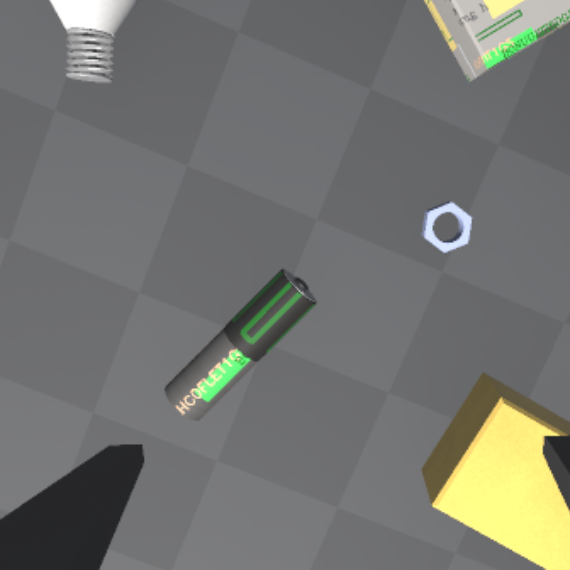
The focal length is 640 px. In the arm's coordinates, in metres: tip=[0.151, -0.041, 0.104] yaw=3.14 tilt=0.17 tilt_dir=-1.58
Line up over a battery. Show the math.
Battery: pixel (240, 345)
Going straight down, the gripper lands at: (341, 334)
Error right in the picture ≈ -0.029 m
Error up in the picture ≈ 0.001 m
Picture right, in the arm's axes = (cos(yaw), sin(yaw)) = (cos(3.14), sin(3.14)) = (-1.000, 0.002)
Picture up, in the arm's axes = (-sin(yaw), cos(yaw)) = (-0.002, -1.000)
Move = error right × picture right + error up × picture up = -0.029 × (-1.000, 0.002) + 0.001 × (-0.002, -1.000) = (0.029, -0.001) m
Target = tip + move = (0.151, -0.041) + (0.029, -0.001) = (0.180, -0.042) m
Length of the move = √(0.029² + (-0.001)²) = 0.029 m
Lined up already (within 0.02 m)? 0.029 ≥ 0.02, so no
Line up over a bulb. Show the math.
Bulb: pixel (92, 7)
Going straight down, the gripper lands at: (341, 334)
Error right in the picture ≈ -0.061 m
Error up in the picture ≈ 0.091 m
Picture right, in the arm's axes = (cos(yaw), sin(yaw)) = (cos(3.14), sin(3.14)) = (-1.000, 0.002)
Picture up, in the arm's axes = (-sin(yaw), cos(yaw)) = (-0.002, -1.000)
Move = error right × picture right + error up × picture up = -0.061 × (-1.000, 0.002) + 0.091 × (-0.002, -1.000) = (0.061, -0.091) m
Target = tip + move = (0.151, -0.041) + (0.061, -0.091) = (0.212, -0.132) m
Length of the move = √(0.061² + (-0.091)²) = 0.110 m
Lined up already (within 0.02 m)? 0.110 ≥ 0.02, so no
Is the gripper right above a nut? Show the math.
Nut: pixel (460, 234)
Going straight down, the gripper lands at: (341, 334)
Error right in the picture ≈ 0.035 m
Error up in the picture ≈ 0.030 m
Picture right, in the arm's axes = (cos(yaw), sin(yaw)) = (cos(3.14), sin(3.14)) = (-1.000, 0.002)
Picture up, in the arm's axes = (-sin(yaw), cos(yaw)) = (-0.002, -1.000)
Move = error right × picture right + error up × picture up = 0.035 × (-1.000, 0.002) + 0.030 × (-0.002, -1.000) = (-0.035, -0.030) m
Target = tip + move = (0.151, -0.041) + (-0.035, -0.030) = (0.116, -0.071) m
Length of the move = √((-0.035)² + (-0.030)²) = 0.046 m
Lined up (within 0.02 m)? 0.046 ≥ 0.02, so no
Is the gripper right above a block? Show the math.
Block: pixel (514, 475)
Going straight down, the gripper lands at: (341, 334)
Error right in the picture ≈ 0.046 m
Error up in the picture ≈ -0.035 m
Picture right, in the arm's axes = (cos(yaw), sin(yaw)) = (cos(3.14), sin(3.14)) = (-1.000, 0.002)
Picture up, in the arm's axes = (-sin(yaw), cos(yaw)) = (-0.002, -1.000)
Move = error right × picture right + error up × picture up = 0.046 × (-1.000, 0.002) + (-0.035) × (-0.002, -1.000) = (-0.046, 0.035) m
Target = tip + move = (0.151, -0.041) + (-0.046, 0.035) = (0.105, -0.006) m
Length of the move = √((-0.046)² + 0.035²) = 0.058 m
Lined up (within 0.02 m)? 0.058 ≥ 0.02, so no
